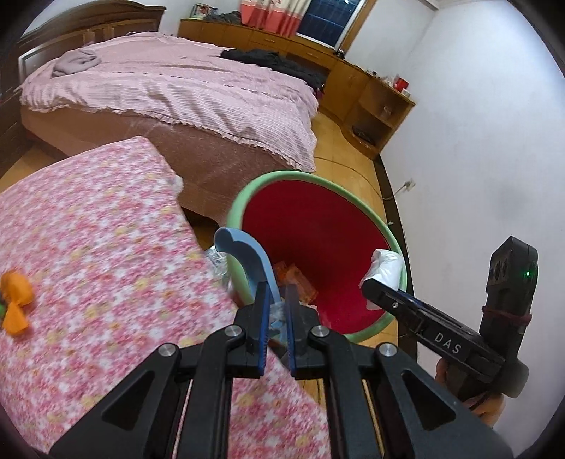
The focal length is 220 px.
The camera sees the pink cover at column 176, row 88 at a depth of 0.547 m.
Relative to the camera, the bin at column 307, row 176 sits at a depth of 0.319 m.
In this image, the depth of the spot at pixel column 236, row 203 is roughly 0.239 m.
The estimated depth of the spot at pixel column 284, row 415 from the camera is 0.142 m.
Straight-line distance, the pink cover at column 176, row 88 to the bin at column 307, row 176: 0.603 m.
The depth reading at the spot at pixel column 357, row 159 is 1.971 m.
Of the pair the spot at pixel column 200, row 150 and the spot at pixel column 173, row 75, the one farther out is the spot at pixel column 173, row 75.
